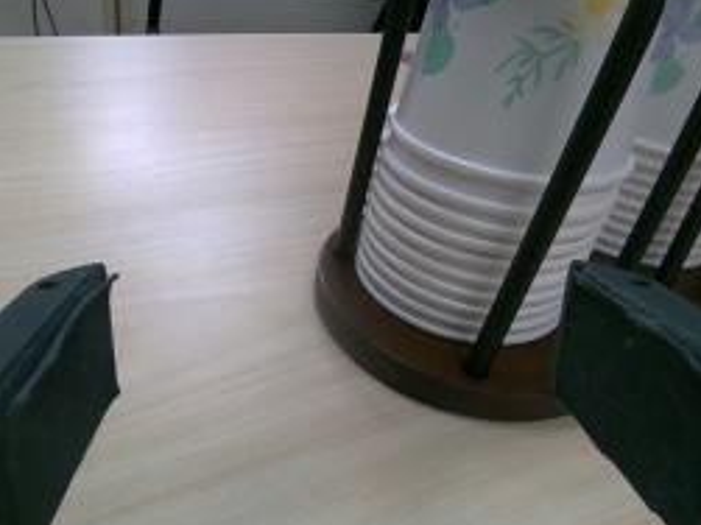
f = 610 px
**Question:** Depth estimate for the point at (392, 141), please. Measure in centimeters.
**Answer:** 18.4cm

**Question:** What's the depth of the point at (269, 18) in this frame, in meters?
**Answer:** 1.465m

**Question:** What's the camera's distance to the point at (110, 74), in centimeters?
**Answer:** 37.7cm

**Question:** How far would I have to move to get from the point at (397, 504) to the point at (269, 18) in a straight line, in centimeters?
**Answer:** 148.4cm

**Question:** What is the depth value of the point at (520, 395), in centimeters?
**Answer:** 17.7cm

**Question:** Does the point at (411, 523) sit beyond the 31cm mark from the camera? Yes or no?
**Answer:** no

